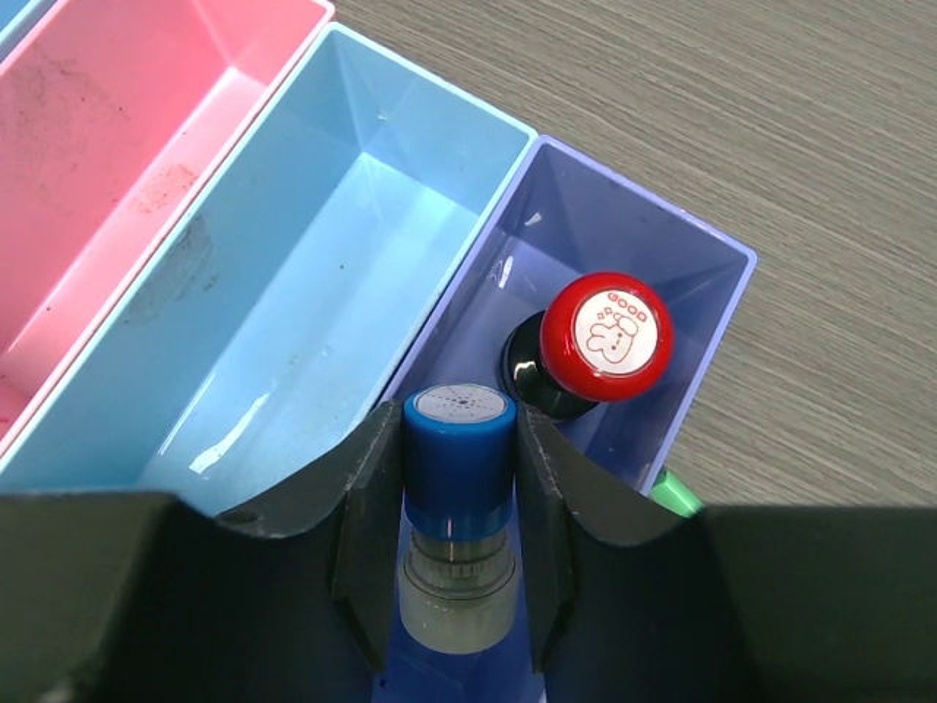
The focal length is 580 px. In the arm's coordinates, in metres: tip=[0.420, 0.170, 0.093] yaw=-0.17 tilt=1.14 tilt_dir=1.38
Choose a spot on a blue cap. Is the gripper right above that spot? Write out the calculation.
Blue cap: at (457, 425)
Spot straight below the gripper: (460, 419)
Offset right in the picture ≈ -0.001 m
Offset up in the picture ≈ -0.005 m
Picture right, in the arm's axes = (cos(yaw), sin(yaw)) = (cos(-0.17), sin(-0.17)) = (0.986, -0.169)
Picture up, in the arm's axes = (-sin(yaw), cos(yaw)) = (0.169, 0.986)
Move = offset right · picture right + offset up · picture up = -0.001 · (0.986, -0.169) + (-0.005) · (0.169, 0.986) = (-0.002, -0.005) m
Target = tip + move = (0.420, 0.170) + (-0.002, -0.005) = (0.418, 0.165) m
Distance to move = √((-0.002)² + (-0.005)²) = 0.005 m
Lined up (within 0.02 m)? 0.005 < 0.02, so yes
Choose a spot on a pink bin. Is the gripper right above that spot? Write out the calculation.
Pink bin: at (128, 98)
Spot straight below the gripper: (460, 419)
Offset right in the picture ≈ -0.122 m
Offset up in the picture ≈ 0.121 m
Picture right, in the arm's axes = (cos(yaw), sin(yaw)) = (cos(-0.17), sin(-0.17)) = (0.986, -0.169)
Picture up, in the arm's axes = (-sin(yaw), cos(yaw)) = (0.169, 0.986)
Move = offset right · picture right + offset up · picture up = -0.122 · (0.986, -0.169) + 0.121 · (0.169, 0.986) = (-0.100, 0.140) m
Target = tip + move = (0.420, 0.170) + (-0.100, 0.140) = (0.320, 0.310) m
Distance to move = √((-0.100)² + 0.140²) = 0.172 m
Lined up (within 0.02 m)? 0.172 ≥ 0.02, so no
